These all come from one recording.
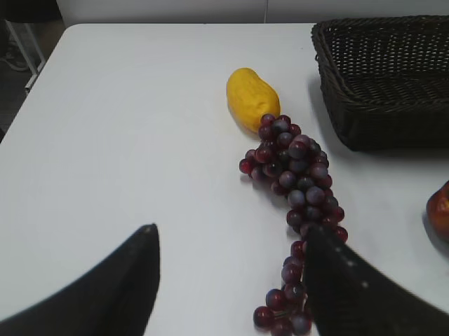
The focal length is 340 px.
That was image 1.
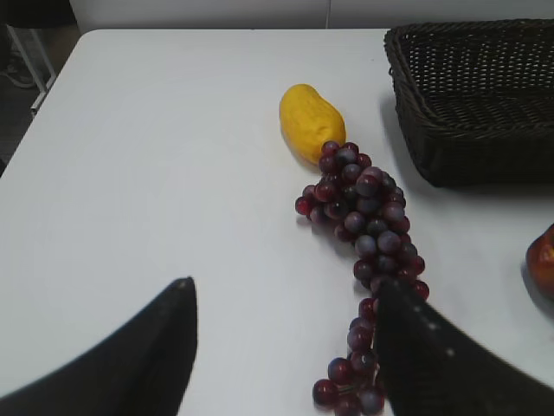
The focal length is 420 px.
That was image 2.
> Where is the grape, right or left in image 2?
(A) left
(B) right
B
